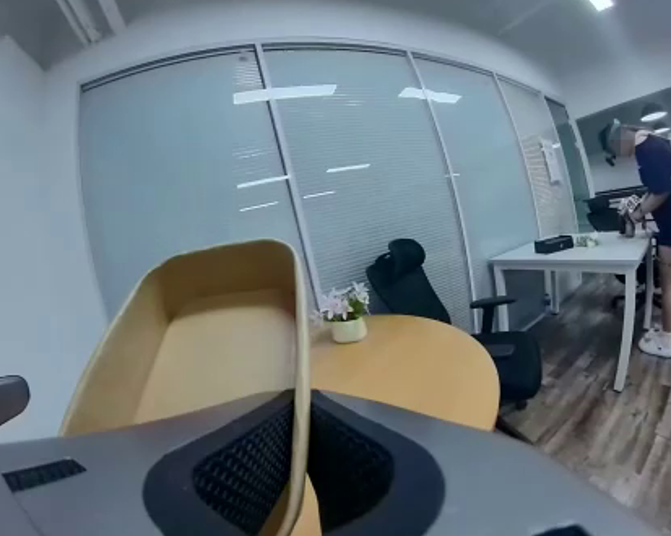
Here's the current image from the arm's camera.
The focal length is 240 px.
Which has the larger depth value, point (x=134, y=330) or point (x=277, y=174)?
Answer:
Point (x=277, y=174).
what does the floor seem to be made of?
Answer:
it looks like wood planks or a wood-look laminate.
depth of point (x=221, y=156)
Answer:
Roughly 40.9 in.
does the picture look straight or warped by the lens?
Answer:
warped, like a fisheye
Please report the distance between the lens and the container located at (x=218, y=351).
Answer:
Roughly 5.4 in.
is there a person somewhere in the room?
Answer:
yes, someone is standing over on the right side.
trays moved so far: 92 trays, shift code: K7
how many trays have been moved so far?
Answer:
92 trays
